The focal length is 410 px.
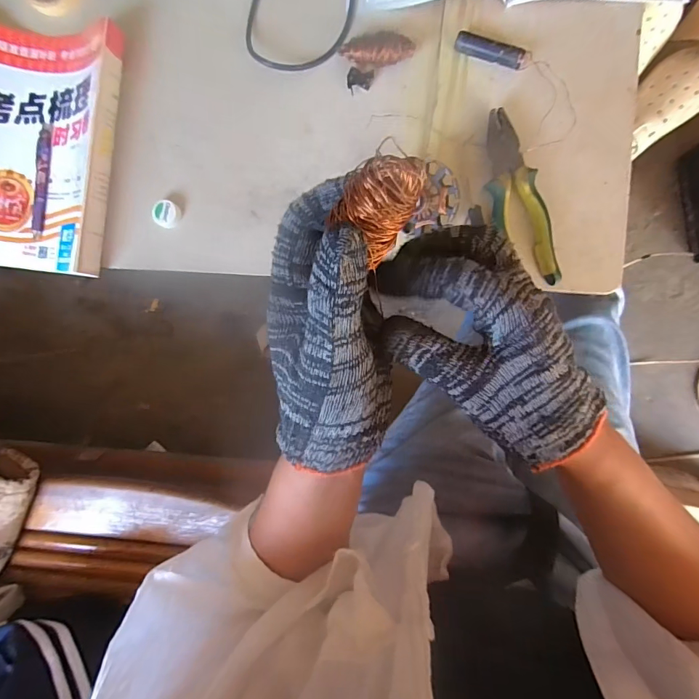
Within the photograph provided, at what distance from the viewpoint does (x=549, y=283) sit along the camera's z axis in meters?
0.448

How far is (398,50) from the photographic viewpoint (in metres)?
0.444

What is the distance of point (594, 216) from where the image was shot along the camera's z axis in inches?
17.41

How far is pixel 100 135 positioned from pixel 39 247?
16.4 cm

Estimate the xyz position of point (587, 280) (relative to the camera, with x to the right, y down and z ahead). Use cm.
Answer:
(25.5, -7.3, 44.1)

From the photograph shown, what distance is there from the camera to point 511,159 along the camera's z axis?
44.1cm

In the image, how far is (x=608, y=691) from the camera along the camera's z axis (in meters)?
0.213

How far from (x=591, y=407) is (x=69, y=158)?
0.616 metres

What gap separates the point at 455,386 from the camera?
0.711 ft

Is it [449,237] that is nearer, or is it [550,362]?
[550,362]

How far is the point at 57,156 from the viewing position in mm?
516

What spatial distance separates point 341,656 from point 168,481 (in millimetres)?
896

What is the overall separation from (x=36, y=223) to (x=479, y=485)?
621 millimetres

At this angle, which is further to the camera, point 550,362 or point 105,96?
point 105,96

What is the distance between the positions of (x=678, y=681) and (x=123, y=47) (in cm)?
74.6

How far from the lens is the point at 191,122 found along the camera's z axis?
50.2 centimetres

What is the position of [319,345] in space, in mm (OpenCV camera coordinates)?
(-14, -2, 189)

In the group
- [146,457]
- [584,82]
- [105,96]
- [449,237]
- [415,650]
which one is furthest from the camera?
[146,457]

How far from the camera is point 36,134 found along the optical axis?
0.522m

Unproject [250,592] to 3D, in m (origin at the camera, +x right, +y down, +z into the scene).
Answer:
(-0.072, 0.177, 0.301)

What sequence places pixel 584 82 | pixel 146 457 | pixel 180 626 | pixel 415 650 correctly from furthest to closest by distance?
pixel 146 457 > pixel 584 82 > pixel 180 626 > pixel 415 650

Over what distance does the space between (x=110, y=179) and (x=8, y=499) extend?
51.2 cm

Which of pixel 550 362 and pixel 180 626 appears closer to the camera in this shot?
pixel 550 362
